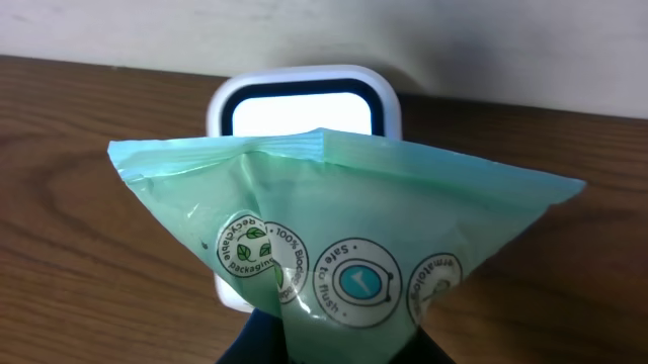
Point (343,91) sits 15 cm from the camera.
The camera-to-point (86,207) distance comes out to 24 cm.
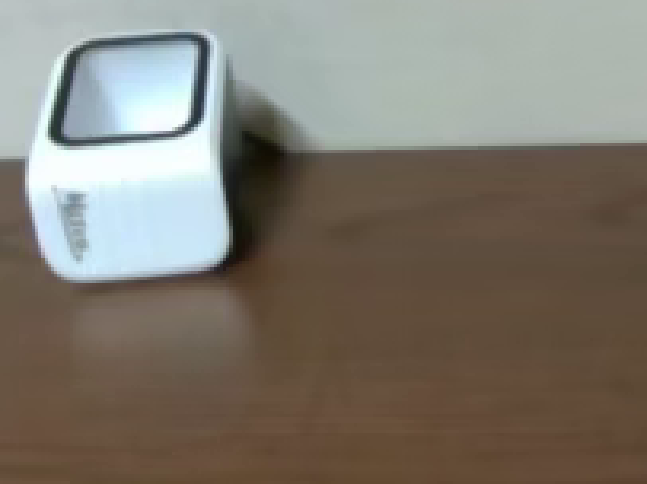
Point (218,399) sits 43 cm from the camera.
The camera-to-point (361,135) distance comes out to 63 cm.
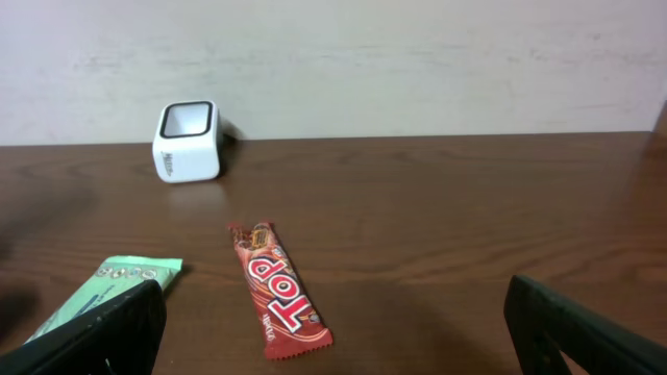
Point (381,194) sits 45 cm from the camera.
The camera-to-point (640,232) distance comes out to 36 cm.
